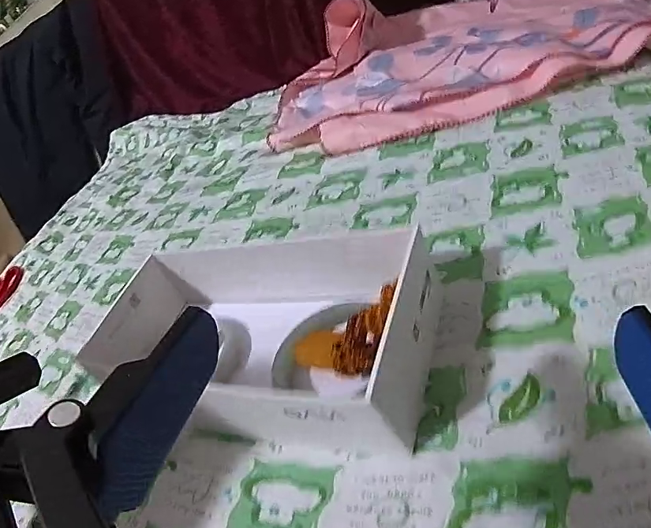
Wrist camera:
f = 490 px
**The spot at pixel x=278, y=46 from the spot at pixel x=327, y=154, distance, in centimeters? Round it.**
26 centimeters

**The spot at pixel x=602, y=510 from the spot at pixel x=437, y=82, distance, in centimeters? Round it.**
39 centimeters

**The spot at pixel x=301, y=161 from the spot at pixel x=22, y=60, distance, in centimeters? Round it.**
86 centimeters

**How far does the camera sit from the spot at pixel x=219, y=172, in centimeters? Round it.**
50 centimeters

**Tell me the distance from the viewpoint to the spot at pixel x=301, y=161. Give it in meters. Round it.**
0.43 meters

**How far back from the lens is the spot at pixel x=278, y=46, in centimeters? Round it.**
59 centimeters

